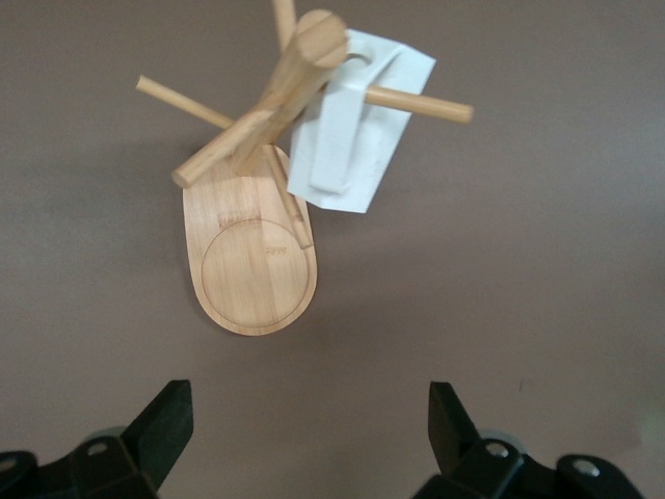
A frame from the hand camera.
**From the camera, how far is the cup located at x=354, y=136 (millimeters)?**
222 mm.

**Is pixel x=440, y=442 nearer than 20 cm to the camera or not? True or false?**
True.

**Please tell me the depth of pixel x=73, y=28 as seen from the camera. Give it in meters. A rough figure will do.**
0.39 m.

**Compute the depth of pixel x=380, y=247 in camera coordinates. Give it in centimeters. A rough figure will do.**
51 cm.

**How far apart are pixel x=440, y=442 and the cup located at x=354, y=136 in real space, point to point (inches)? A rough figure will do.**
6 in.

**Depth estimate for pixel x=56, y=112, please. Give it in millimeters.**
390 mm.

